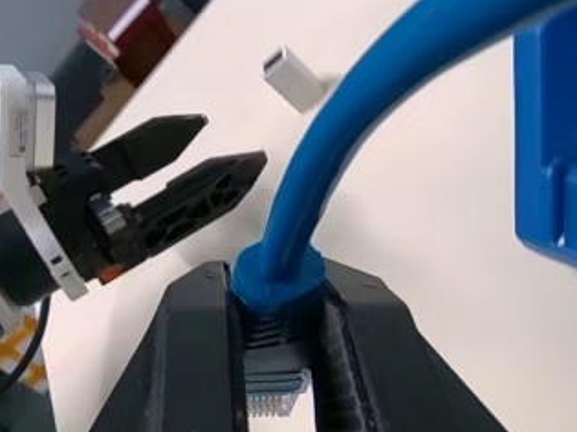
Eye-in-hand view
Quick one: depth of point (554,48)?
7.6 inches
Quick one: depth of point (541,75)?
7.6 inches
Quick one: depth of point (411,332)?
3.0 inches
Quick one: depth of point (431,392)?
2.7 inches
Quick one: depth of point (559,226)?
8.0 inches
Quick one: depth of point (530,171)?
8.1 inches
